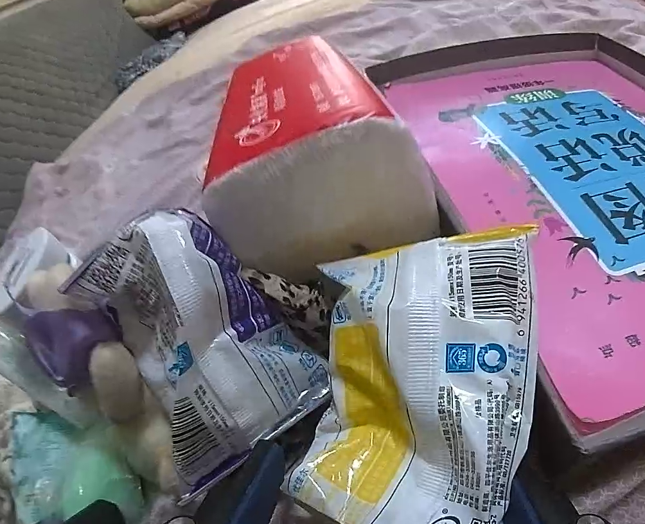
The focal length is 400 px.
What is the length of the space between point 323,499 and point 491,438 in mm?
50

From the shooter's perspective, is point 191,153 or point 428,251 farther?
point 191,153

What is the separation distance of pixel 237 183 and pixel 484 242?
0.254ft

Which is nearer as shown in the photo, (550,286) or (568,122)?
(550,286)

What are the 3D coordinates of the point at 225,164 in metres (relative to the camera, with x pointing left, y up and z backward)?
(0.033, 0.034, -0.130)

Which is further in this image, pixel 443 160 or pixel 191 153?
pixel 191 153

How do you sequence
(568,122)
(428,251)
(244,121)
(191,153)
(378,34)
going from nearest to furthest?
(428,251) < (244,121) < (568,122) < (191,153) < (378,34)

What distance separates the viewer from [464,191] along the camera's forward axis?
0.20 meters

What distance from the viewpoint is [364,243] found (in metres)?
0.15

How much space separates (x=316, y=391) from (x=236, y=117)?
11.8 cm

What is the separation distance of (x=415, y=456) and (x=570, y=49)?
0.36 m

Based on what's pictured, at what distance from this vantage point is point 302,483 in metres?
0.10

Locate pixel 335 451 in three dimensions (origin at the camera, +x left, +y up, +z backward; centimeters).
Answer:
(-0.3, -5.3, -10.4)

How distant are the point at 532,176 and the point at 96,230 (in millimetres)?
398

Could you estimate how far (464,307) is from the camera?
0.10 m

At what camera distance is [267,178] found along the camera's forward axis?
126mm

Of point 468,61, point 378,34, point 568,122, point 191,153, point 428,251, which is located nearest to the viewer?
point 428,251

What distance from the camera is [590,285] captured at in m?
0.13

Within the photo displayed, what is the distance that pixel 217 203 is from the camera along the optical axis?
128 mm

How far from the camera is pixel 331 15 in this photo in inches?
22.23

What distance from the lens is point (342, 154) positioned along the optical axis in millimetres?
125

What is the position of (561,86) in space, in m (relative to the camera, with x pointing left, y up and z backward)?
(-0.174, 0.149, -0.249)

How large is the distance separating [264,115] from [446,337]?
4.30 inches
